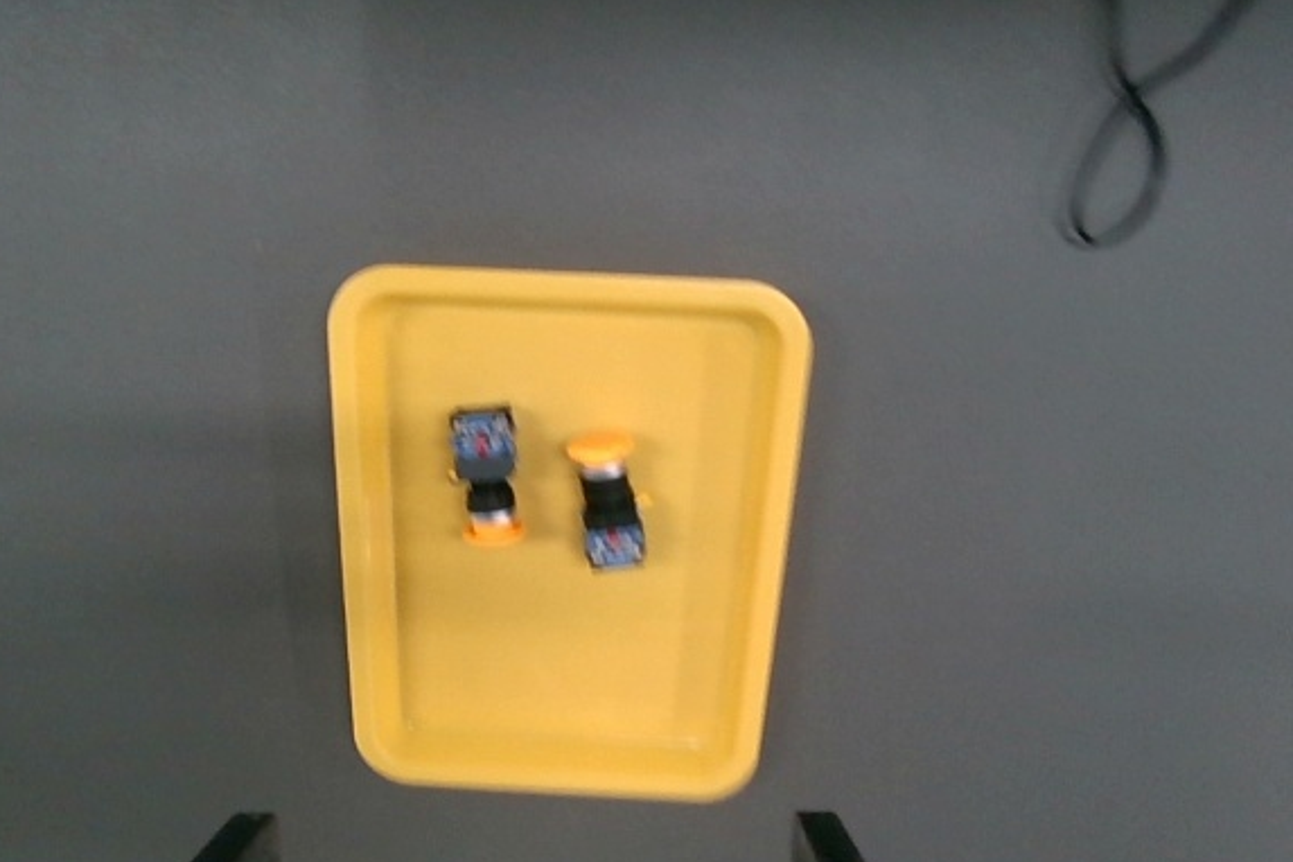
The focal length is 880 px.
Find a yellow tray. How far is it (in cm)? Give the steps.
Position in the image: (517, 669)
Edges: (341, 523), (785, 543)
Size in pixels = sqrt((785 - 341)^2 + (543 - 523)^2) = 444 px
True size ≈ 26.7 cm
Distance from the camera = focal length * true size / size in pixels = 880 * 26.7 / 444 = 52.9 cm
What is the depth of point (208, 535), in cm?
56.4
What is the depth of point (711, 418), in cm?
52.3
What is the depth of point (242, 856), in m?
0.135
